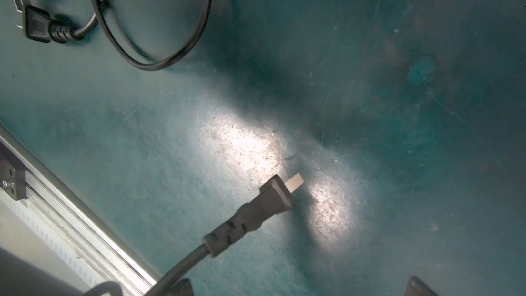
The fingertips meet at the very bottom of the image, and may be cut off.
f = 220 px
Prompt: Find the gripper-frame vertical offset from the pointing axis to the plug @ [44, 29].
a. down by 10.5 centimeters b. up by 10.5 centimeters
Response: b

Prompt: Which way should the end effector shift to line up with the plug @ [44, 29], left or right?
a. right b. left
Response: b

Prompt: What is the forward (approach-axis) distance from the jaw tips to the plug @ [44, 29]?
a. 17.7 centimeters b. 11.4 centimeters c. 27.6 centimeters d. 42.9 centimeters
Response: a

